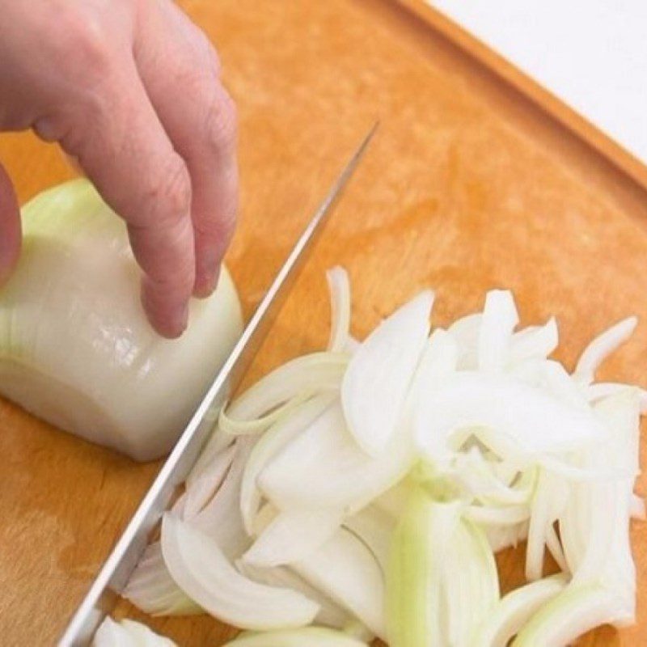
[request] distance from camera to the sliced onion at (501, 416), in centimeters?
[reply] 50.7 centimeters
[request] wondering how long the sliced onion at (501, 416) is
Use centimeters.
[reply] 5.2 centimeters
